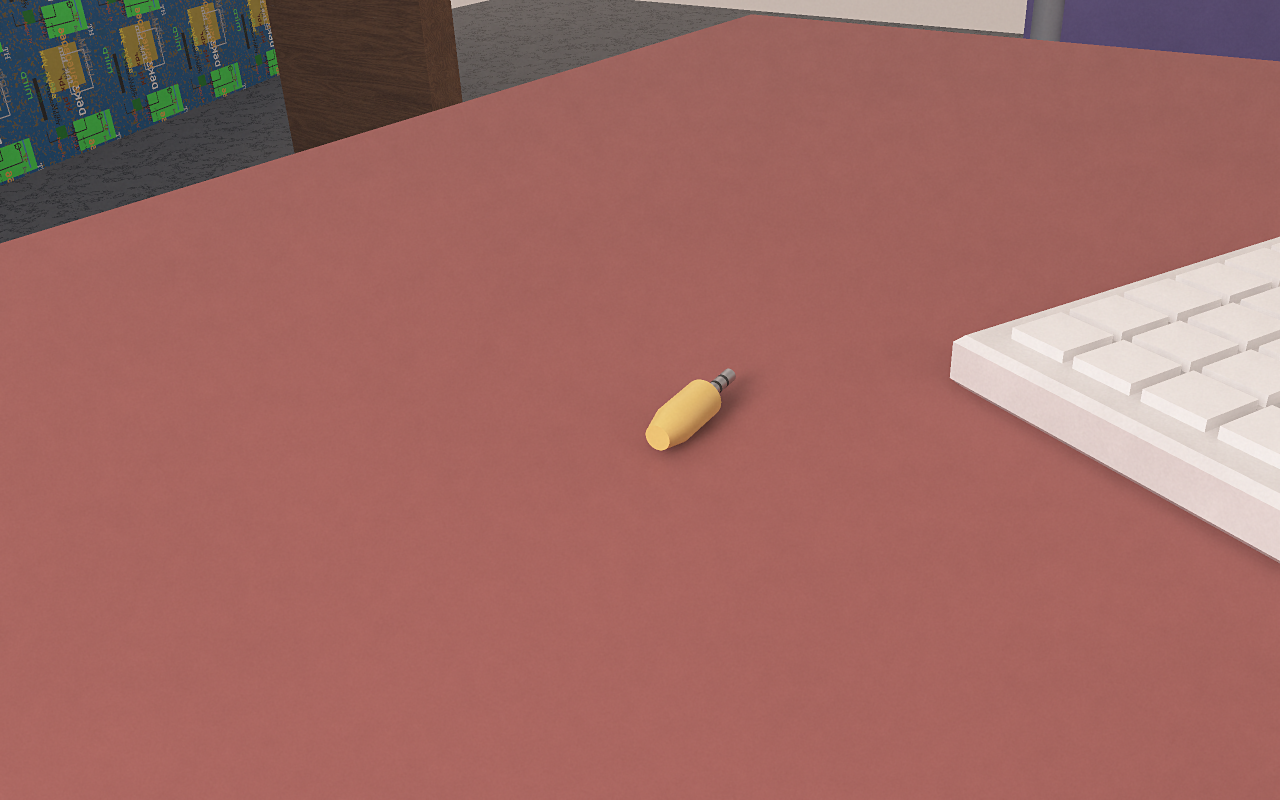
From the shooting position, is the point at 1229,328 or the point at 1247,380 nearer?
the point at 1247,380

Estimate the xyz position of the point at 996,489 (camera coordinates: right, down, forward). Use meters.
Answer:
(0.076, 0.019, 0.246)

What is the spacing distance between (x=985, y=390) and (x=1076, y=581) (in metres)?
0.070

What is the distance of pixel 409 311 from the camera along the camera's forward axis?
344 mm

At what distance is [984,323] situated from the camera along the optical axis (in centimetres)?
31.9

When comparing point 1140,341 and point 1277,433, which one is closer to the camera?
point 1277,433

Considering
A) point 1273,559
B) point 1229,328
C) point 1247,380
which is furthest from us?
point 1229,328

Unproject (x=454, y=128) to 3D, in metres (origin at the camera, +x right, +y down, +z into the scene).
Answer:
(-0.085, -0.124, 0.527)

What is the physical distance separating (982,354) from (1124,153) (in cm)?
22.2

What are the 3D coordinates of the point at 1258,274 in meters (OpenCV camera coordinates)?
(0.161, -0.033, 0.300)

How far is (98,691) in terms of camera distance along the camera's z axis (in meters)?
0.202

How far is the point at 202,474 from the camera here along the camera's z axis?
26.6 cm

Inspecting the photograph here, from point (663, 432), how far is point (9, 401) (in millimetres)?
177

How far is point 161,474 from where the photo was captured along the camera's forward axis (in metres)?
0.267

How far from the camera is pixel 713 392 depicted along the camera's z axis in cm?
27.3

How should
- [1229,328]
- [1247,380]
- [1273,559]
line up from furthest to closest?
[1229,328] > [1247,380] > [1273,559]

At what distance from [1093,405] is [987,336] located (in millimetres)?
37

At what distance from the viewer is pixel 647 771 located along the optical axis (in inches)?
7.10

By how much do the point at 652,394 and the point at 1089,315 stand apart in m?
0.108

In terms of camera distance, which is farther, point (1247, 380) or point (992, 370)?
point (992, 370)

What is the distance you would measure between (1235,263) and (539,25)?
497.8cm

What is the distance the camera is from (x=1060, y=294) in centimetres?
33.4

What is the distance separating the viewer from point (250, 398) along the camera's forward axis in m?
0.299
